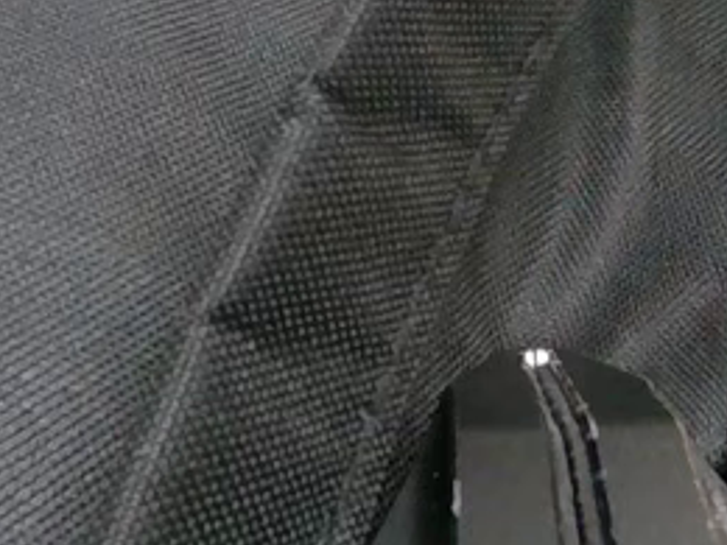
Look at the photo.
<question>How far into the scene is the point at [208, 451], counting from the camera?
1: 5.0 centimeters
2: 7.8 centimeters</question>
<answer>2</answer>
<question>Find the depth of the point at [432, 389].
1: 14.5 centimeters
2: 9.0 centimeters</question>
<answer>2</answer>
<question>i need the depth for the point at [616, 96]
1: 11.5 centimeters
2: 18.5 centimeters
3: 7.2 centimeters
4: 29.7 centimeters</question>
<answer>1</answer>
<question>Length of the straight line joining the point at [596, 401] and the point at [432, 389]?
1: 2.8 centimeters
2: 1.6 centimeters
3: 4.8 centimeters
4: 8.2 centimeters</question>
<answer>2</answer>
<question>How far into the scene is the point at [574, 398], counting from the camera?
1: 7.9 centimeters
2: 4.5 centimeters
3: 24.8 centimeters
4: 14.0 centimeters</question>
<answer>1</answer>
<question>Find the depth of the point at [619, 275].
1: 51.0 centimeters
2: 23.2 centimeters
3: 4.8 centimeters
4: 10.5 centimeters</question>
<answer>4</answer>
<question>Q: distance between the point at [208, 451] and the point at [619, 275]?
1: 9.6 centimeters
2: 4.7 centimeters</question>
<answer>2</answer>
